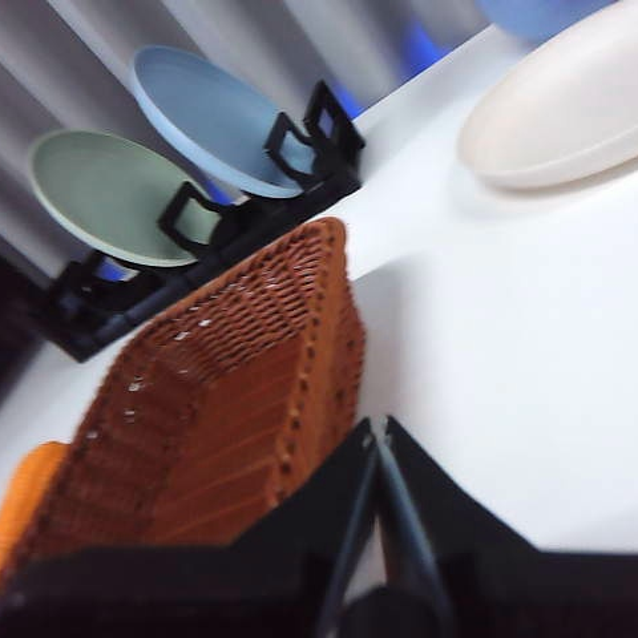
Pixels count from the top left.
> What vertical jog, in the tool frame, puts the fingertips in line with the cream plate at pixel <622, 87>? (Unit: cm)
7.0 centimetres up
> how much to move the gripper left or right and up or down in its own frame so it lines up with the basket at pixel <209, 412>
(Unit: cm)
11.4 centimetres to the left; 13.3 centimetres down
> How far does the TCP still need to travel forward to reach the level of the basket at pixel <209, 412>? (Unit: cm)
24.8 centimetres
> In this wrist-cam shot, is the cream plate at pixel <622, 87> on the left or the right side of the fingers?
Right
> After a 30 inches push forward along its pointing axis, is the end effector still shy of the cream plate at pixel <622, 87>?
Nope
